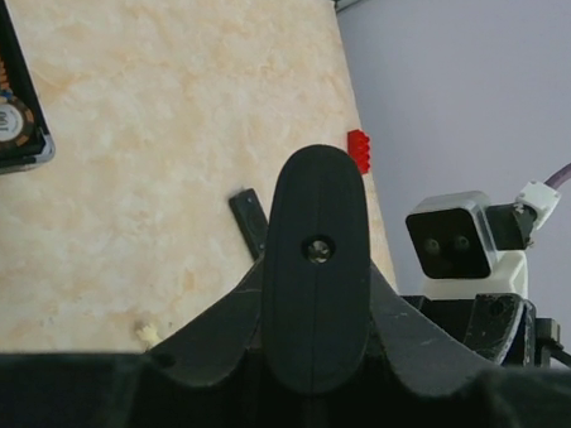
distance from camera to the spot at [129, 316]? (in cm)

~45.8 cm

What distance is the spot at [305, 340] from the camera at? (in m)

~0.077 m

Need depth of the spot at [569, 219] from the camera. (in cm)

~76.3 cm

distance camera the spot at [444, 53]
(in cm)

~86.6 cm

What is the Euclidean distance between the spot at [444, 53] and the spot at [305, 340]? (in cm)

~87.5 cm

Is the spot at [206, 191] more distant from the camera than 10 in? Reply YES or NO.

YES

